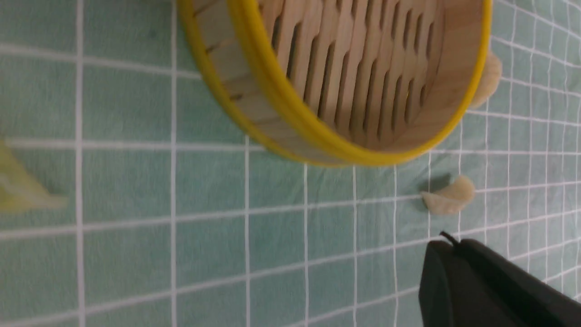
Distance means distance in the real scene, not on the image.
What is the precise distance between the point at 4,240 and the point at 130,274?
0.065 meters

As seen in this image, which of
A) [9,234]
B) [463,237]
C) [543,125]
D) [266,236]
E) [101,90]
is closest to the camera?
[9,234]

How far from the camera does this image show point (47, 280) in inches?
8.35

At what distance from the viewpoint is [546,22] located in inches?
21.70

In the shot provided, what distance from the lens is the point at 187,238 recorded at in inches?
10.04

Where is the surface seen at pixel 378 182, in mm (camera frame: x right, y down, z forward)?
(74, 12, 355)

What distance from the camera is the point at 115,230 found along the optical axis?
23.1 cm

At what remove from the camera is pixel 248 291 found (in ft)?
0.921

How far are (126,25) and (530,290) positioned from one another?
23.1cm

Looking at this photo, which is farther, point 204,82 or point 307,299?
point 307,299

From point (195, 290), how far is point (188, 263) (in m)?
0.019

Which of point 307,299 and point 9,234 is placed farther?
point 307,299

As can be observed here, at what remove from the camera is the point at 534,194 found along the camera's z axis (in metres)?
0.517

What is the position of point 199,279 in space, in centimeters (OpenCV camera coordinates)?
(-6.0, 7.1, 26.0)

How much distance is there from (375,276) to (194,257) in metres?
0.166

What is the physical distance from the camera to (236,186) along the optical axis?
27.5 cm

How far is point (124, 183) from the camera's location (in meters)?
0.233

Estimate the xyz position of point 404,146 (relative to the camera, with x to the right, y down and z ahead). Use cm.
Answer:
(8.2, -1.7, 30.4)

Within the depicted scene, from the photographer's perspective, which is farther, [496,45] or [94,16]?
[496,45]

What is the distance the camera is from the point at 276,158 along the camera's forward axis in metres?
0.293

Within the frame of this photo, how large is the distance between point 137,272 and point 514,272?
0.667 feet

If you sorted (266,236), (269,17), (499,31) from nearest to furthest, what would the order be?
(269,17) < (266,236) < (499,31)

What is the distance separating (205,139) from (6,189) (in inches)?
4.23
